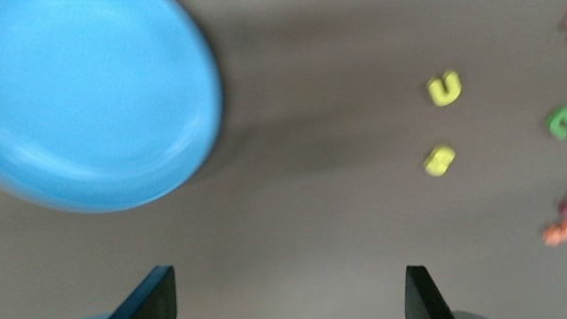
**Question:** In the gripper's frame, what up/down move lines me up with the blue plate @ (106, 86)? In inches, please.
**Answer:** The gripper should go 3.2 in up.

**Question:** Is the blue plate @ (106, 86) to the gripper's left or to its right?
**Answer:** Pretty sure it's left.

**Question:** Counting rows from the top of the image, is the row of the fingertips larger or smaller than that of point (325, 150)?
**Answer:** The row number is larger for the fingertips.

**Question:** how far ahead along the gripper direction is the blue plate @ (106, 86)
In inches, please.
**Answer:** Estimated 5.7 in.

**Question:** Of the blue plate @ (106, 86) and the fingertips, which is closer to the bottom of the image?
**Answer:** The fingertips are closer to the bottom edge than the blue plate @ (106, 86).

